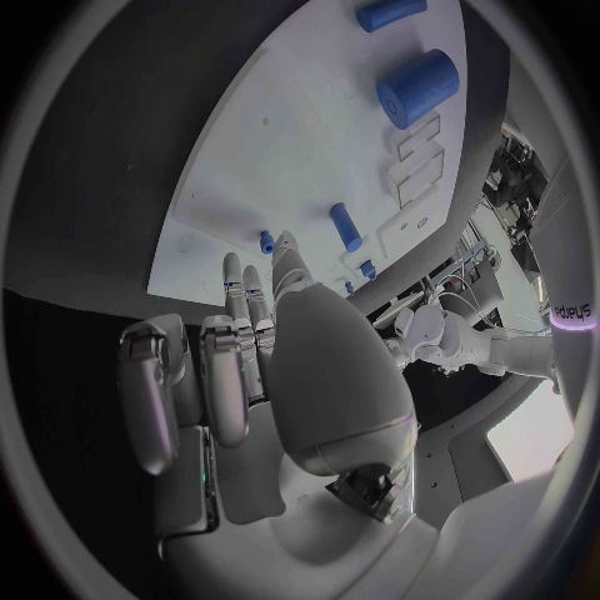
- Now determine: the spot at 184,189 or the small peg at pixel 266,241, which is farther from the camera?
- The small peg at pixel 266,241.
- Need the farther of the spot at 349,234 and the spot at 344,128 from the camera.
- That would be the spot at 349,234.
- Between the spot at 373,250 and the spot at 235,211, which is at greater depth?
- I think the spot at 373,250.
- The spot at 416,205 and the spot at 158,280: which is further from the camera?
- That's the spot at 416,205.
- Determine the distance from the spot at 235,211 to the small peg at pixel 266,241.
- About 0.033 m.
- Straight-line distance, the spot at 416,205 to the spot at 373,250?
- My estimate is 0.091 m.
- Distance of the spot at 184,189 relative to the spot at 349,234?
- Around 0.129 m.
